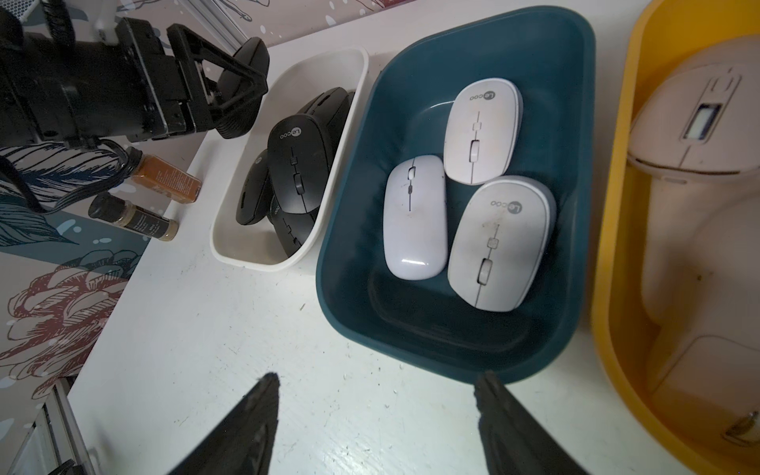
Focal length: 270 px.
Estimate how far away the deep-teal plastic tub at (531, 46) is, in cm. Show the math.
Physical size ≈ 24.4 cm
Edge pixels: (443, 375), (471, 23)
Size in the image = √((471 - 443)² + (375 - 23)²) = 353 px
Distance from the camera = focal length × physical size / size in the image = 270 × 24.4 / 353 = 18.7 cm
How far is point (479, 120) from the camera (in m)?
0.223
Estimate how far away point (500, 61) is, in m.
0.223
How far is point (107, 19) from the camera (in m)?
0.175
